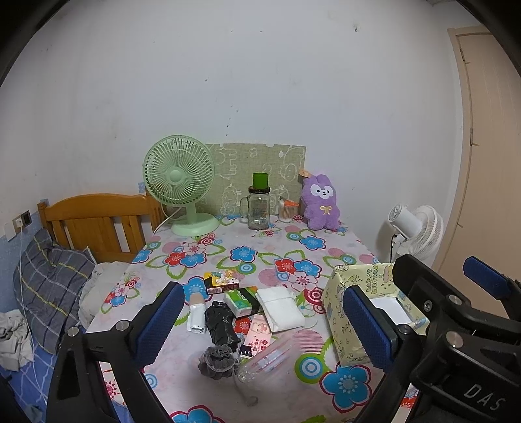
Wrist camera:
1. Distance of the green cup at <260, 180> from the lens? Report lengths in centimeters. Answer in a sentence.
The distance between the lens and the green cup at <260, 180> is 63.4 centimeters.
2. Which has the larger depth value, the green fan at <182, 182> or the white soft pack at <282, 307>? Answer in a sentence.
Between the green fan at <182, 182> and the white soft pack at <282, 307>, the greater distance from the camera belongs to the green fan.
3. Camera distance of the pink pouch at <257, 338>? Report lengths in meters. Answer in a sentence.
Seen from the camera, the pink pouch at <257, 338> lies at a depth of 0.293 meters.
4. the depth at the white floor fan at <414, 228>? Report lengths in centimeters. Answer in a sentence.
The distance from the camera to the white floor fan at <414, 228> is 69.3 centimeters.
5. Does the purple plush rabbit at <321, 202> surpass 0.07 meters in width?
Yes
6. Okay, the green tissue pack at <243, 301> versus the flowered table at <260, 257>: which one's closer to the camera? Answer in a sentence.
Of the green tissue pack at <243, 301> and the flowered table at <260, 257>, the camera is closer to the green tissue pack.
